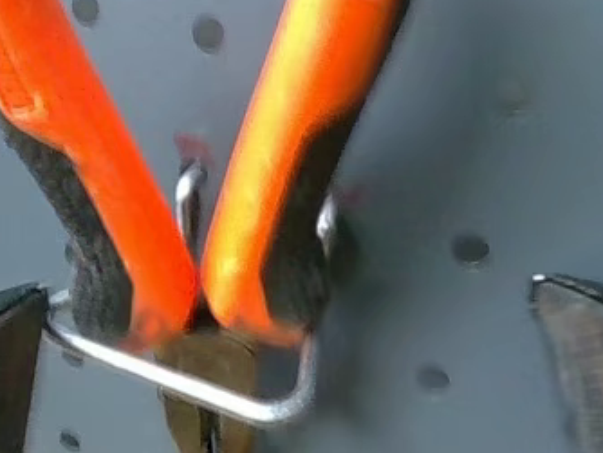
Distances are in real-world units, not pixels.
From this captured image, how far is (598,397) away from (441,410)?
0.171 ft

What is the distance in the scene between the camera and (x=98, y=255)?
0.09 m

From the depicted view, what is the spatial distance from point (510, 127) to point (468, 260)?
0.97 inches

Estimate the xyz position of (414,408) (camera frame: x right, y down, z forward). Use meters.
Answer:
(0.022, 0.036, 0.143)

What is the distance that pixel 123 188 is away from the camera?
0.08 m

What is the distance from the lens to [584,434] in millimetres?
96

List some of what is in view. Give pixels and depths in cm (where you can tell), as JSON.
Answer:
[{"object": "pliers", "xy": [24, 62], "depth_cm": 7.2}, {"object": "metal hook", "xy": [125, 361]}]

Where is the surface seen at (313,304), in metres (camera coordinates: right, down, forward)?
(0.001, 0.011, 0.098)

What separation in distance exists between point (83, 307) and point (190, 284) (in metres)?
0.01

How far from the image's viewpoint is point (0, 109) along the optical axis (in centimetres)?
7.6

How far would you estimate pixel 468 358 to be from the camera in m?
0.14

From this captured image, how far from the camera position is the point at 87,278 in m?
0.09

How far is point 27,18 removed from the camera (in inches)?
2.76

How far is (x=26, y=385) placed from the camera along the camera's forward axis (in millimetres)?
87

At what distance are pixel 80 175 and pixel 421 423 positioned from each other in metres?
0.09
